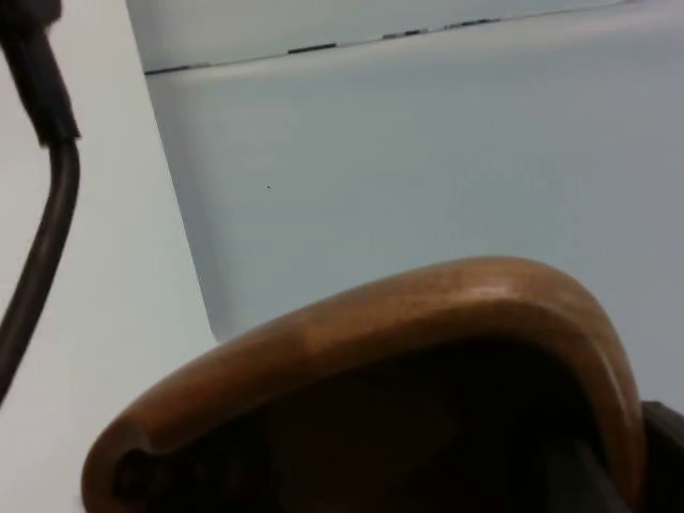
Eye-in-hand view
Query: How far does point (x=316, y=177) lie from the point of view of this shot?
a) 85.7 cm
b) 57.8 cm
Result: b) 57.8 cm
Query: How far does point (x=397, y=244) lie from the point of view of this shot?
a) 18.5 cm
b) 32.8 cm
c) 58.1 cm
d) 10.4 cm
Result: c) 58.1 cm
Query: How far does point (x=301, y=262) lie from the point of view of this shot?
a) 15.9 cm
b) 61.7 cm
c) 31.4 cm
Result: b) 61.7 cm
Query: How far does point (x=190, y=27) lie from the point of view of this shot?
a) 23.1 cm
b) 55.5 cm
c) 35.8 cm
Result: b) 55.5 cm
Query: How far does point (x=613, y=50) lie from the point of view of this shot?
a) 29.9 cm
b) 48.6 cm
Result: b) 48.6 cm
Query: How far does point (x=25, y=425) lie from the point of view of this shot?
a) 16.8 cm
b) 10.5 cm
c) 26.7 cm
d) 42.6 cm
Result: d) 42.6 cm
